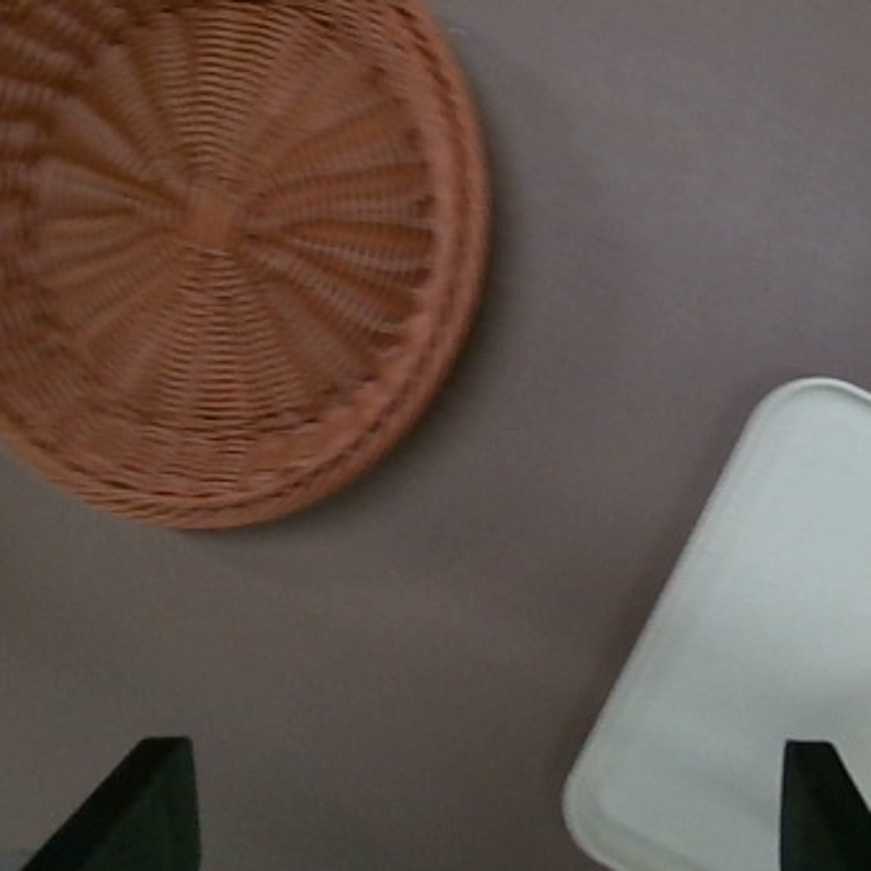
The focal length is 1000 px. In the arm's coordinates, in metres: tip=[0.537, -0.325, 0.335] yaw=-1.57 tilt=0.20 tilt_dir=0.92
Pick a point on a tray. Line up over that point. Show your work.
Tray: at (851, 573)
Going straight down, the gripper lands at: (652, 509)
Error right in the picture ~ 0.095 m
Error up in the picture ~ -0.031 m
Picture right, in the arm's axes = (cos(yaw), sin(yaw)) = (cos(-1.57), sin(-1.57)) = (0.001, -1.000)
Picture up, in the arm's axes = (-sin(yaw), cos(yaw)) = (1.000, 0.001)
Move = error right * picture right + error up * picture up = 0.095 * (0.001, -1.000) + (-0.031) * (1.000, 0.001) = (-0.031, -0.095) m
New position = tip + move = (0.537, -0.325) + (-0.031, -0.095) = (0.506, -0.420) m
Distance to move = sqrt((-0.031)**2 + (-0.095)**2) = 0.100 m
Lined up to begin with (within 0.02 m)? 0.100 >= 0.02, so no
